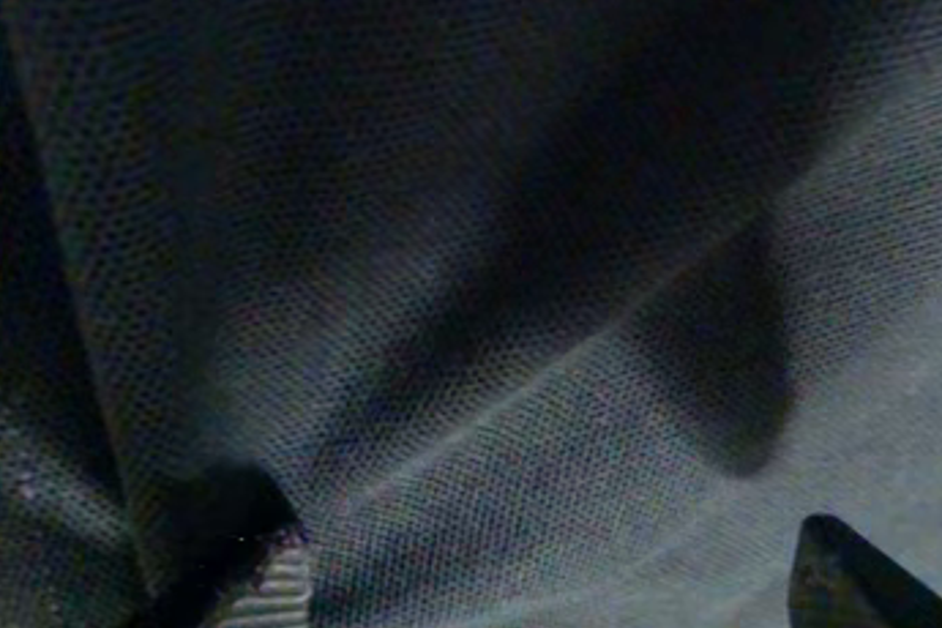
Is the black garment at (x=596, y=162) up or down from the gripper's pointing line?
up
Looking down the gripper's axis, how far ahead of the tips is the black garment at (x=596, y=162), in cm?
0.6 cm
